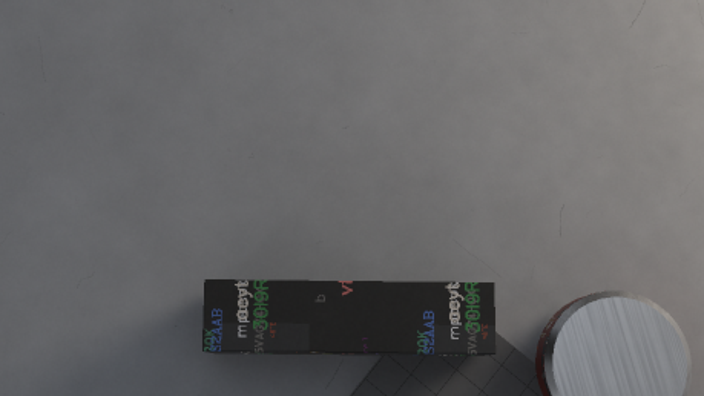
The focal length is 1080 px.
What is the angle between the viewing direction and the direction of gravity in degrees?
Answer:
9 degrees
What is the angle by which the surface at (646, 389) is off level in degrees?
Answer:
0 degrees
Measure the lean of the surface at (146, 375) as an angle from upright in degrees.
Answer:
90 degrees
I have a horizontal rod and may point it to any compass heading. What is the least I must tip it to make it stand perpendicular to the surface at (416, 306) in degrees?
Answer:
90 degrees
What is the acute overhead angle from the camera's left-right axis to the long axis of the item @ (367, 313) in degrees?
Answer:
0 degrees
